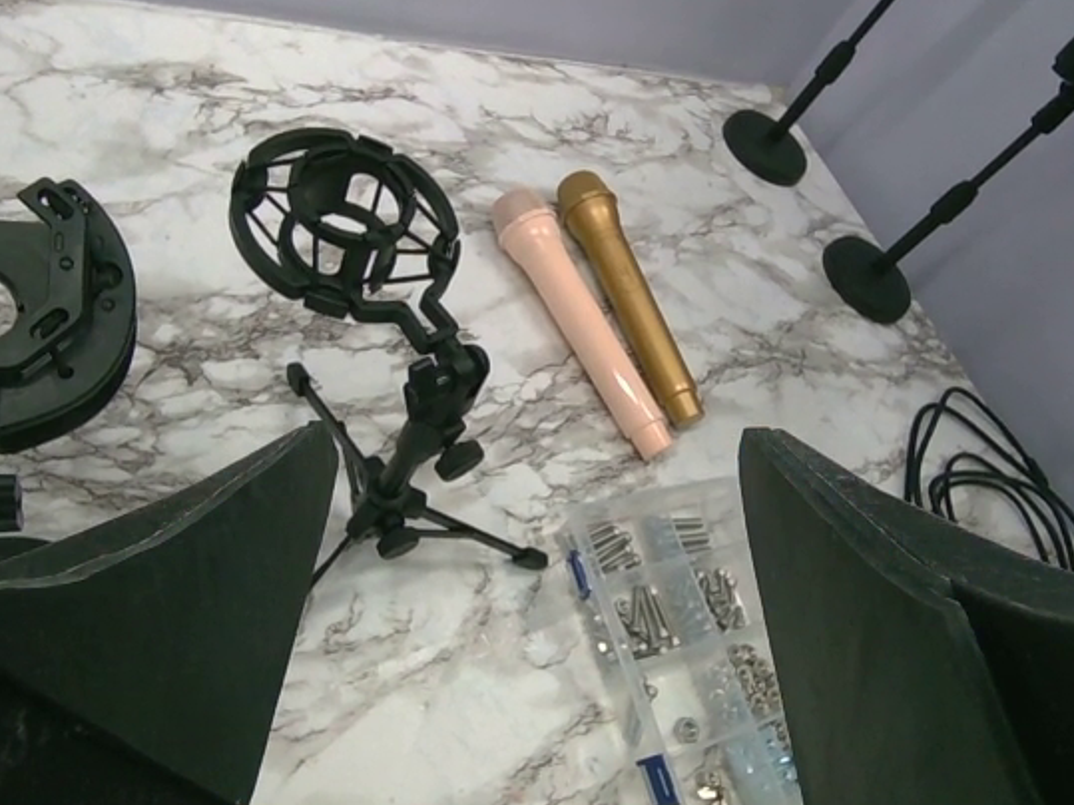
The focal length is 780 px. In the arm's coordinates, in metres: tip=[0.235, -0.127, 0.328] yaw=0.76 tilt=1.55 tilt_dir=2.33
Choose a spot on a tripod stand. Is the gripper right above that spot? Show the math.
Tripod stand: at (439, 391)
Spot straight below the gripper: (282, 759)
Gap right in the image ≈ 0.007 m
Gap up in the image ≈ 0.098 m
Image right, in the arm's axes = (cos(yaw), sin(yaw)) = (cos(0.76), sin(0.76)) = (0.725, 0.689)
Image up, in the arm's axes = (-sin(yaw), cos(yaw)) = (-0.689, 0.725)
Move = gap right × image right + gap up × image up = 0.007 × (0.725, 0.689) + 0.098 × (-0.689, 0.725) = (-0.062, 0.076) m
New position = tip + move = (0.235, -0.127) + (-0.062, 0.076) = (0.173, -0.051) m
Distance to move = √((-0.062)² + 0.076²) = 0.098 m
Lined up (within 0.02 m)? 0.098 ≥ 0.02, so no
